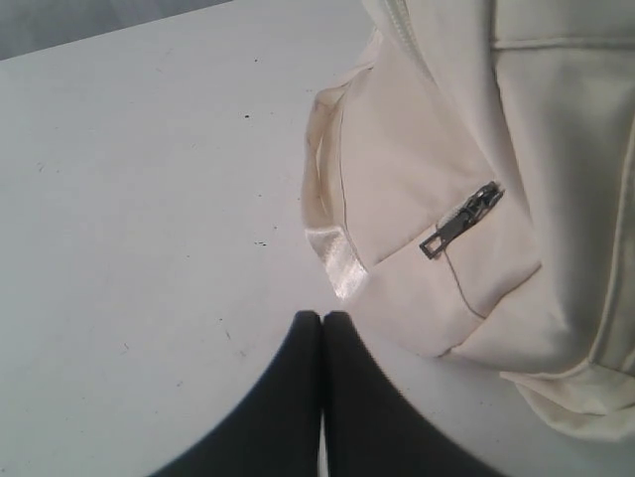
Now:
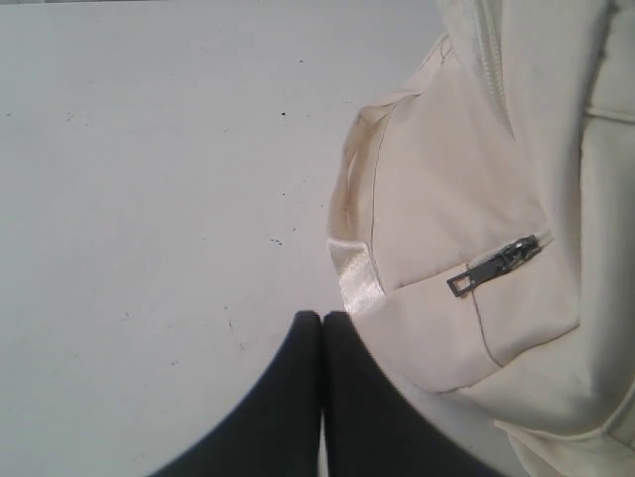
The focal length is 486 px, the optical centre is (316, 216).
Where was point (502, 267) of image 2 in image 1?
[468, 220]
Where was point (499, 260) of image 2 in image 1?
[465, 214]
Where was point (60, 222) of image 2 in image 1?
[47, 270]
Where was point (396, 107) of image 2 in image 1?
[351, 85]
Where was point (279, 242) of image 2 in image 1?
[261, 244]
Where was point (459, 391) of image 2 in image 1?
[453, 350]
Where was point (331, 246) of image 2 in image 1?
[310, 237]
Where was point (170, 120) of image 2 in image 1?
[137, 148]
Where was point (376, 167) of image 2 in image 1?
[340, 148]
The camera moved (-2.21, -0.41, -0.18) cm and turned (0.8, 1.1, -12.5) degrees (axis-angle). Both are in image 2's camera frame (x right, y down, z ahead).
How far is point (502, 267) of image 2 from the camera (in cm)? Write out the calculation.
Match in image 1: (468, 220)
Lens distortion: small
With the camera's turn undone = (468, 220) rotated by (-0.8, -1.1, 12.5) degrees = (453, 258)
Shift in x = 453 - 502 = -49 px
Pixels from centre = 453 - 316 = 137 px
Depth = (focal length * move right - pixels from centre * move ahead) / shift = (486 * (-2.21) - 137 * (-0.18)) / (-49) = (-1074.06 - (-24.66)) / (-49) = -1049.4 / (-49) = 21.4 cm
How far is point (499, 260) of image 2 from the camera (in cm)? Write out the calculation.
Match in image 1: (465, 214)
Lens distortion: small
With the camera's turn undone = (465, 214) rotated by (-0.8, -1.1, 12.5) degrees = (451, 252)
Shift in x = 451 - 499 = -48 px
Pixels from centre = 451 - 316 = 135 px
Depth = (focal length * move right - pixels from centre * move ahead) / shift = (486 * (-2.21) - 135 * (-0.18)) / (-48) = (-1074.06 - (-24.3)) / (-48) = -1049.76 / (-48) = 21.9 cm
